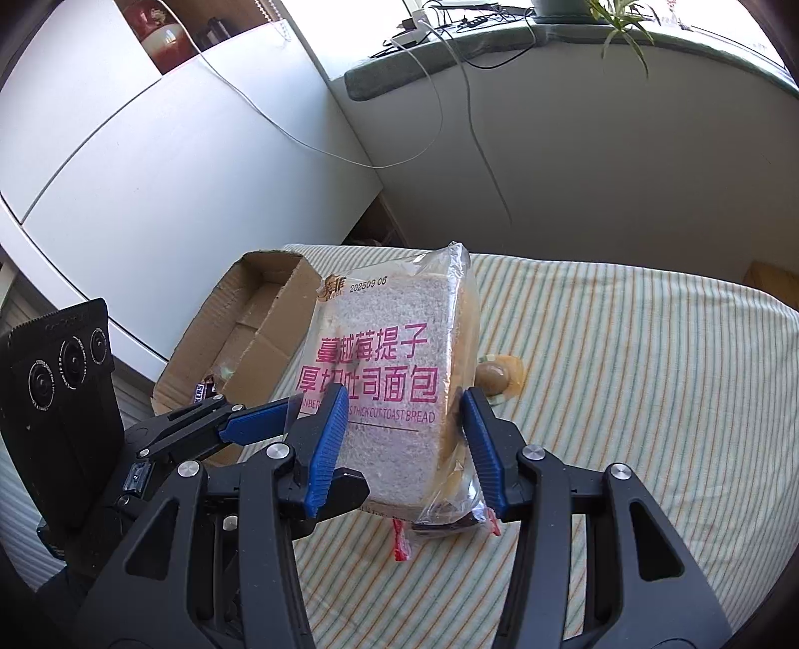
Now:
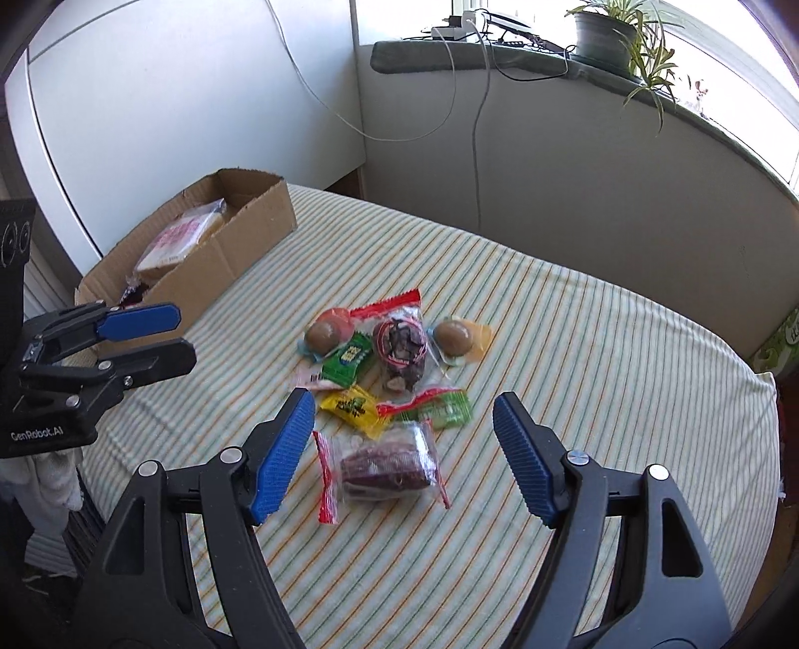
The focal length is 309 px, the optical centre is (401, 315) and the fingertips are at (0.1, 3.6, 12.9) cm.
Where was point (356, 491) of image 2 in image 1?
[422, 533]
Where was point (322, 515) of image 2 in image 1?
[397, 555]
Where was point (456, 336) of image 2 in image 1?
[492, 378]
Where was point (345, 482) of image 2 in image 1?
[413, 527]
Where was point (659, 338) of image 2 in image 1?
[698, 316]
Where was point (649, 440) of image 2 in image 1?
[695, 432]
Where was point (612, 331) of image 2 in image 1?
[647, 324]
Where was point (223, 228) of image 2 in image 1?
[264, 323]
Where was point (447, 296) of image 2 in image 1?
[480, 334]
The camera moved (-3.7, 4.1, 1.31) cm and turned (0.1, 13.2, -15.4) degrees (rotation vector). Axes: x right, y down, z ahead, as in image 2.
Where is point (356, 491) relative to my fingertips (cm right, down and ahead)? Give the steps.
Match in image 1: (422, 533)
Lens distortion: large, but it has little effect on this depth
With the camera's turn undone = (422, 533) rotated by (-0.1, -13.2, 15.4) degrees = (290, 529)
Disparity in x = 290 - 356 = -66 px
Pixels from centre = 290 - 401 = -111 px
Depth = (focal length · move right - pixels from centre · move ahead) / disparity = (309 · (-3.7) - (-111) · 1.31) / (-66) = (-1143.3 - (-145.41)) / (-66) = -997.89 / (-66) = 15.1 cm
Right of the camera ≈ -2.5 cm
Down from the camera ≈ 9.8 cm
Offset = (right, down, depth) - fingertips = (-2.5, 9.8, 15.1) - (0.1, 3.6, 12.9) = (-2.6, 6.2, 2.2) cm
Between the fingers? no
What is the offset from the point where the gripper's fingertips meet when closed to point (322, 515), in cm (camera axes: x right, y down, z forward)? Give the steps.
Match in image 1: (397, 555)
Lens distortion: too large to triangulate
Depth by eye ≈ 13.1 cm
Right of the camera ≈ -4.1 cm
Down from the camera ≈ 10.4 cm
Offset = (right, down, depth) - fingertips = (-4.1, 10.4, 13.1) - (0.1, 3.6, 12.9) = (-4.2, 6.8, 0.2) cm
Between the fingers? no
